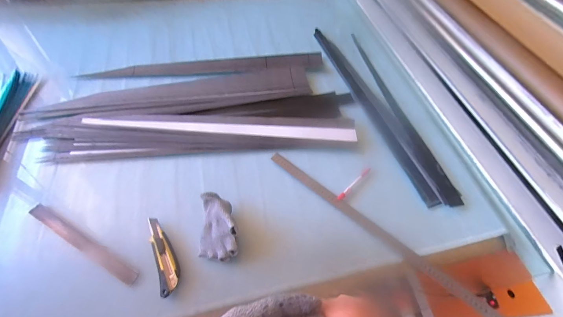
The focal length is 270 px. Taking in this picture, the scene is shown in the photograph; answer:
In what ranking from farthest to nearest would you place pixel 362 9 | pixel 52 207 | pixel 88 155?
pixel 362 9 > pixel 88 155 > pixel 52 207

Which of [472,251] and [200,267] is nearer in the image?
[200,267]

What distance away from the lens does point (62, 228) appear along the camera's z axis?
1.948 ft

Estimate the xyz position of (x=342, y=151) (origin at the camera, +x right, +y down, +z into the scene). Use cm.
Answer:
(16.9, -2.0, 75.2)

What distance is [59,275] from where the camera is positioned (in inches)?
23.63

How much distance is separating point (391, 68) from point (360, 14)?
1.058ft

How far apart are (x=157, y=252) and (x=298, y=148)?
42.2 centimetres

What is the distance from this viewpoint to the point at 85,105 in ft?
2.657

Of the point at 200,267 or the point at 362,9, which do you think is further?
the point at 362,9

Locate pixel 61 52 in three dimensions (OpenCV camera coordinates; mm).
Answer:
(-786, -380, 973)

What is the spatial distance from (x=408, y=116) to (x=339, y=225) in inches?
17.64

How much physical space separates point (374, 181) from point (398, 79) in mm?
448

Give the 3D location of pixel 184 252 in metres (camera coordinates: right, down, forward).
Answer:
(-0.198, 0.193, 0.559)

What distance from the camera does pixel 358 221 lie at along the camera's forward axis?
0.648 metres

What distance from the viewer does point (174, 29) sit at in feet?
3.558

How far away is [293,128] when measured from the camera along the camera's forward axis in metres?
0.800

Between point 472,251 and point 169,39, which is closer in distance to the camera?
point 472,251

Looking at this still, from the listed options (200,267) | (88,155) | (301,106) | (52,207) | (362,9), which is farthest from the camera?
(362,9)

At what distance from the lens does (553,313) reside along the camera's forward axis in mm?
619

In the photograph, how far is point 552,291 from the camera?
609 mm

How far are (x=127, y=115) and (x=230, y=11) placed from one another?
674 millimetres

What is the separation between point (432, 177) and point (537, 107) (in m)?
0.274

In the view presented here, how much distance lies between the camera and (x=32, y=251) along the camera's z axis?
58.5cm
